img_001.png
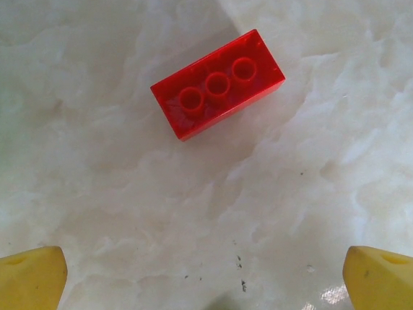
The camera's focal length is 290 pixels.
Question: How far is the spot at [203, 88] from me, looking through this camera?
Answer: 5.9 inches.

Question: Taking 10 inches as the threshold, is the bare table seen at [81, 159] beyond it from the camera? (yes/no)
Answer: No.

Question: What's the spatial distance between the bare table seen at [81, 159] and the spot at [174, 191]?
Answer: 2.3 inches.

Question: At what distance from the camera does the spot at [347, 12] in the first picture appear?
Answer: 6.7 inches.

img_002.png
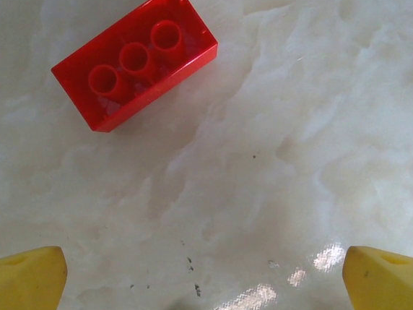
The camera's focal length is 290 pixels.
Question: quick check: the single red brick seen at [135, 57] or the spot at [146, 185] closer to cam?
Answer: The single red brick seen at [135, 57].

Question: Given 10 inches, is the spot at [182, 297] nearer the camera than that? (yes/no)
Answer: Yes.

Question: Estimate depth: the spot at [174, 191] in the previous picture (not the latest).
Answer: 6.6 inches.

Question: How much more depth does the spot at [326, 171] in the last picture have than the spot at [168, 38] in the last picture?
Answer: 0.8 inches.

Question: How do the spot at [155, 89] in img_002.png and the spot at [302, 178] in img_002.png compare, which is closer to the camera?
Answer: The spot at [155, 89] in img_002.png.

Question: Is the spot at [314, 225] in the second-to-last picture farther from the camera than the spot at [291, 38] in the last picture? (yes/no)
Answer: Yes.

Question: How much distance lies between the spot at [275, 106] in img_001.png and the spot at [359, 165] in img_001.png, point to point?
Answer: 2.4 inches.

